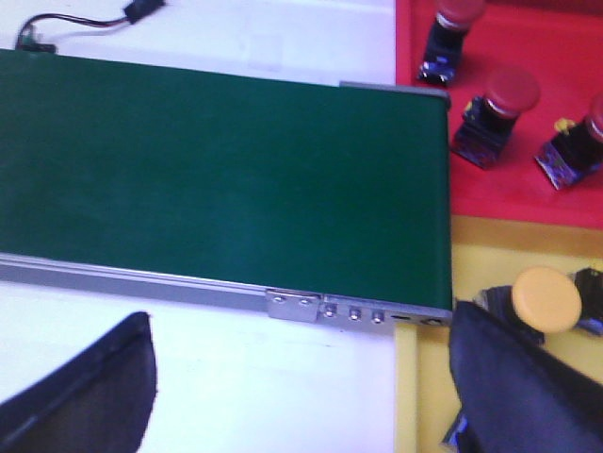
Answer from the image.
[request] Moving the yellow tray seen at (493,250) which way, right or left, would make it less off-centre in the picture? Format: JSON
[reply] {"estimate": "left"}
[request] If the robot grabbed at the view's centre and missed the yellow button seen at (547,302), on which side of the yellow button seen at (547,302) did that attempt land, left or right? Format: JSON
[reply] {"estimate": "left"}
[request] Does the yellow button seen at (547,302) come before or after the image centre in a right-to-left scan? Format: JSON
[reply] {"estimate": "before"}
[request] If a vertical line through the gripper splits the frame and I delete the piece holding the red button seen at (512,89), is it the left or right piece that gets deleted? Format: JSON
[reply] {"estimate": "right"}
